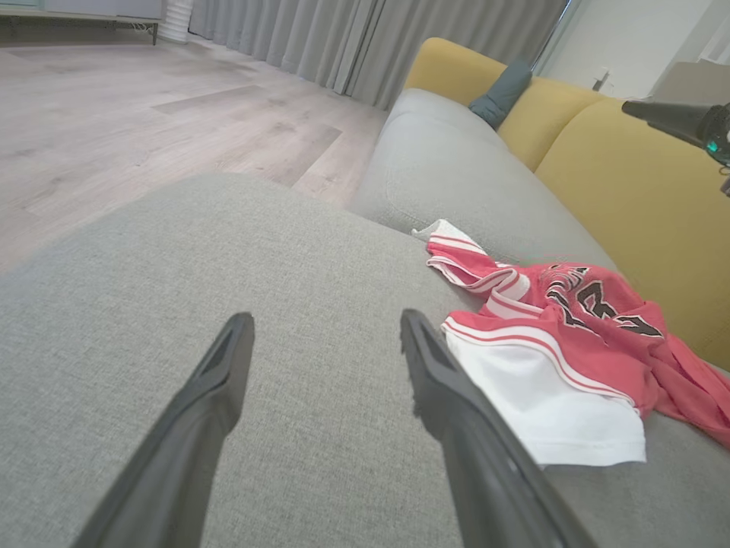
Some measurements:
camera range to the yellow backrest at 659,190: 0.9m
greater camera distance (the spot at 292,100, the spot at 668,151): the spot at 292,100
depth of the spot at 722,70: 1.3m
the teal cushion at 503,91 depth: 2.3m
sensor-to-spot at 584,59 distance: 2.4m
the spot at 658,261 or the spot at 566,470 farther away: the spot at 658,261
